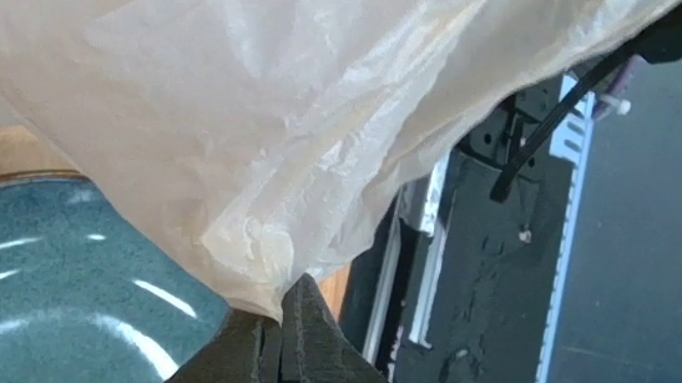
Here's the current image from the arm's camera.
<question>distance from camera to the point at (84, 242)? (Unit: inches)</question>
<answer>~11.1 in</answer>
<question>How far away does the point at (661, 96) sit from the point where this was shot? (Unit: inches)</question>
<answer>~22.4 in</answer>
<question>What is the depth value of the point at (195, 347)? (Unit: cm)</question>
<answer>~31.5 cm</answer>
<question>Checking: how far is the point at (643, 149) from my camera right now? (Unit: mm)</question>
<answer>~556 mm</answer>
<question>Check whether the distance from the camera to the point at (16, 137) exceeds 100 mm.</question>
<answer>Yep</answer>
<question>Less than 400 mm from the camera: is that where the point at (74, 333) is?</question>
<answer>Yep</answer>
